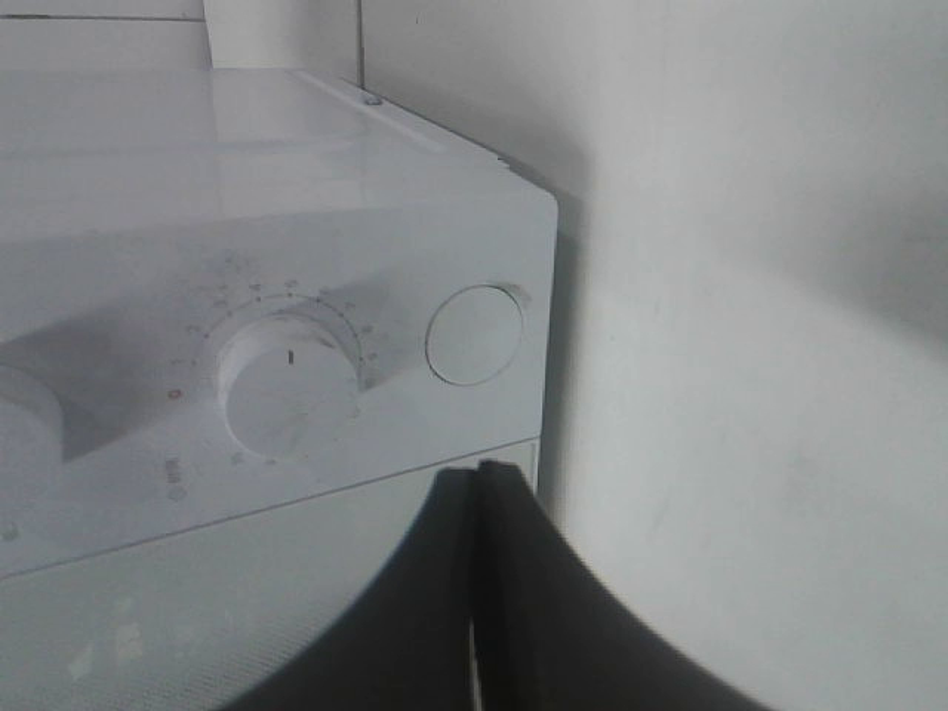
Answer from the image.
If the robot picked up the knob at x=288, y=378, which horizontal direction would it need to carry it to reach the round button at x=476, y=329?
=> right
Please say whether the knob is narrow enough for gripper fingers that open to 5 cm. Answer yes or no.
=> yes
